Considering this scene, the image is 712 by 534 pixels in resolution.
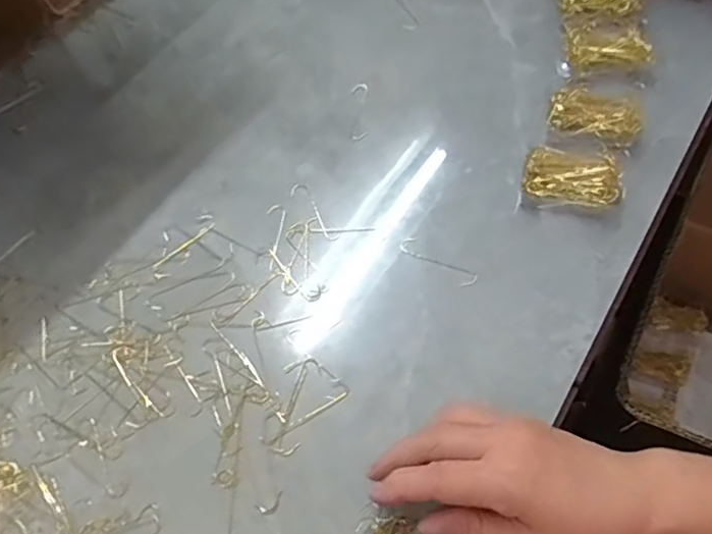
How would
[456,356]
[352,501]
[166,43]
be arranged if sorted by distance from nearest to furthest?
[352,501], [456,356], [166,43]

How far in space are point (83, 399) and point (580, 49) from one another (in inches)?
19.05

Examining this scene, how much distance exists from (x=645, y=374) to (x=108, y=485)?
0.64 meters

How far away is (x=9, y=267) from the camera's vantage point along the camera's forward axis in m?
0.50

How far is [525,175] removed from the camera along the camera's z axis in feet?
1.55

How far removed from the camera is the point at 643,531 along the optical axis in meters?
0.29

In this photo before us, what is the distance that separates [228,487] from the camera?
37.9cm

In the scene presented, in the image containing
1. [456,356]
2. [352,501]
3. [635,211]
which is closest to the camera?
[352,501]

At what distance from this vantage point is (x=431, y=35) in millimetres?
596

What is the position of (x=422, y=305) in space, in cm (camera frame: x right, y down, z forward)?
(4.8, 2.8, 43.4)

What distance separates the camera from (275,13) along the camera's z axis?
25.17 inches

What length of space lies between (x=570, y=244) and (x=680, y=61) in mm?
217

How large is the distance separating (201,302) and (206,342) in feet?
0.11

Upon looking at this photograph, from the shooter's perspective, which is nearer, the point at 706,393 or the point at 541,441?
the point at 541,441

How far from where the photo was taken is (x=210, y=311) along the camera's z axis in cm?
45.3

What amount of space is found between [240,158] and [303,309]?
0.535 feet

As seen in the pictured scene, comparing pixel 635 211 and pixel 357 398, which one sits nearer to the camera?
pixel 357 398

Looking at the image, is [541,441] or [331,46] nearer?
[541,441]

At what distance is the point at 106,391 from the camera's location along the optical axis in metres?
0.43

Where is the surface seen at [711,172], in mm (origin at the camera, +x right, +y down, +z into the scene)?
(388, -102, 653)

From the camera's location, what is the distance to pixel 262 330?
43.9 centimetres

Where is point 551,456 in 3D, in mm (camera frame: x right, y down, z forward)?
(103, 99, 309)

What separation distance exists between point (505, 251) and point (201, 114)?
0.30 m
